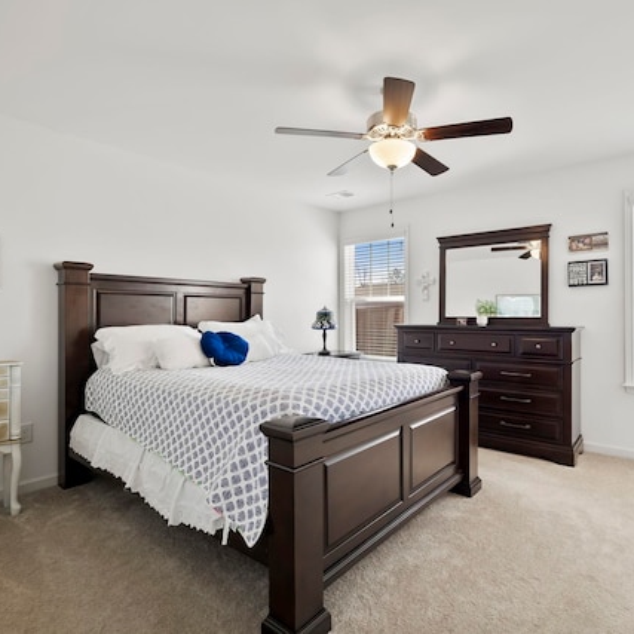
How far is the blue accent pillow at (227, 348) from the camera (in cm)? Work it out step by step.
Edges: (200, 348), (249, 348)
Actual span ≈ 37.3 cm
Span in pixels = 249 − 200 = 49 px
Focal length ≈ 430 px
Distance from the camera = focal length × actual span / span in pixels = 430 × 37.3 / 49 = 327.3 cm
